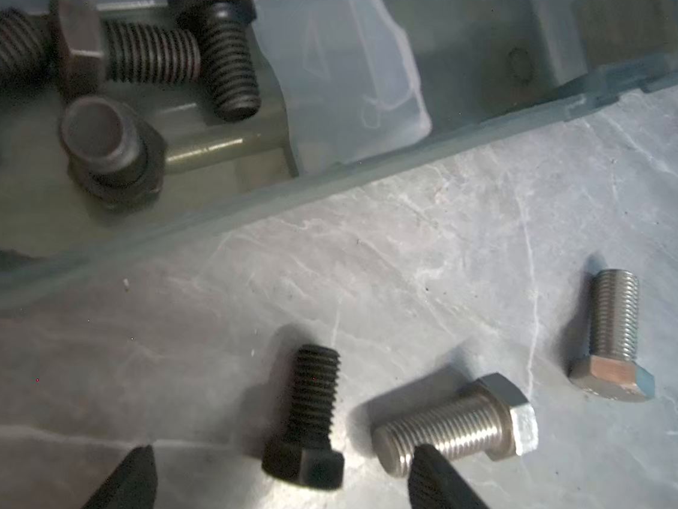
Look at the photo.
If I'm looking through this camera, how far away is the black bolt at (306, 415)? Measure in centimeters.
11 centimeters

If I'm looking through this camera, how far away is the spot at (454, 207)? Measure in centimeters.
16 centimeters

If I'm looking through this camera, how far away is the spot at (99, 33)? Measure in centimeters.
8 centimeters

If I'm looking through this camera, how far away is the spot at (539, 404)? Measure in centimeters.
18 centimeters

If I'm looking through this camera, how far away is the spot at (163, 362)? Measure in centimeters.
11 centimeters

If I'm looking through this camera, how far away is the spot at (86, 208)? Measure in centimeters.
10 centimeters

Report the depth value at the spot at (96, 192). Measure in centimeters.
9 centimeters

If you measured straight from the black bolt at (306, 415) to the spot at (2, 345) with a ruler, what would you get? Measure in centimeters.
8 centimeters

